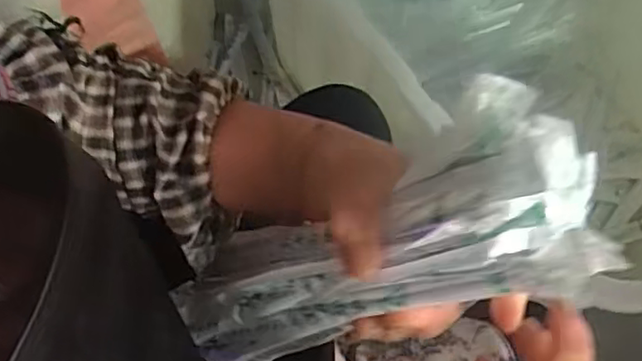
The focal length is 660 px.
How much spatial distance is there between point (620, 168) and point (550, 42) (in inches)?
9.27

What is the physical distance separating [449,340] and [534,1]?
71.7cm

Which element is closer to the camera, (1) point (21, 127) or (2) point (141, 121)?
(1) point (21, 127)

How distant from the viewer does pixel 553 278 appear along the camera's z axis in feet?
0.812

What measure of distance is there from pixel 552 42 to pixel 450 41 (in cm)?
18.5

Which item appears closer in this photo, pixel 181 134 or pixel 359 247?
pixel 359 247

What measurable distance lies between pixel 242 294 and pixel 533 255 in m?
0.177

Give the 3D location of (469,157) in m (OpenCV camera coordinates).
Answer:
(0.061, -0.009, 0.270)

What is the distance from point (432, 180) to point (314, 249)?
0.082 meters

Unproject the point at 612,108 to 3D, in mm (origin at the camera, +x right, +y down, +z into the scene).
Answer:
(463, -115, 1051)

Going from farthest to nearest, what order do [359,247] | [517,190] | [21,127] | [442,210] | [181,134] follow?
[181,134], [359,247], [442,210], [517,190], [21,127]

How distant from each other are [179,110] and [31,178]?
0.618 ft

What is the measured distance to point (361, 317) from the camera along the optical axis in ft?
1.050

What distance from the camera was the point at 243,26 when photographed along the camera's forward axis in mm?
1131

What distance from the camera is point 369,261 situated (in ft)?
0.973

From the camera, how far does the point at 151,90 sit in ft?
1.256

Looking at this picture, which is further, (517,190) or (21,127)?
(517,190)

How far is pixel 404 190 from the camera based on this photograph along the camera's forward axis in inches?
11.54

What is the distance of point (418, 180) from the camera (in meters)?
0.292

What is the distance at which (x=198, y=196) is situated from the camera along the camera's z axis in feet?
1.245

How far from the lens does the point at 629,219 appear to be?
1118 millimetres

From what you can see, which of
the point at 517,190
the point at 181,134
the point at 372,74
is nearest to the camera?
the point at 517,190

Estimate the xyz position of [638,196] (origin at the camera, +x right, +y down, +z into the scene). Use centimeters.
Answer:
(52.5, 2.7, 109.5)
